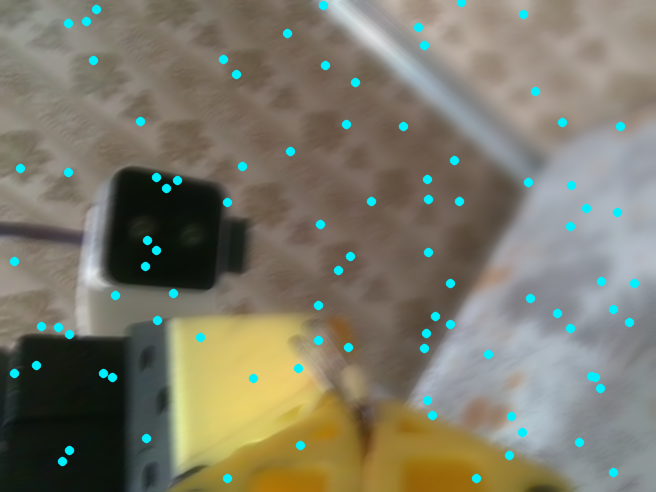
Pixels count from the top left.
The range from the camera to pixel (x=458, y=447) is 7.3 centimeters.
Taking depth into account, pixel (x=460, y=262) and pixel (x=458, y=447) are 74.1 centimeters apart.
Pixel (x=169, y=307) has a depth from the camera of 18.6 centimeters.
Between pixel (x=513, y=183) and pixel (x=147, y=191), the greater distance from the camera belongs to pixel (x=513, y=183).
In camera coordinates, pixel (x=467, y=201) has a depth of 80.7 centimeters.
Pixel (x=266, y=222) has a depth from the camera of 71.7 centimeters.
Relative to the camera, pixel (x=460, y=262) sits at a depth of 79.0 centimeters.
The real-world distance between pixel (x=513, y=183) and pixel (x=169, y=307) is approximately 75.5 centimeters.
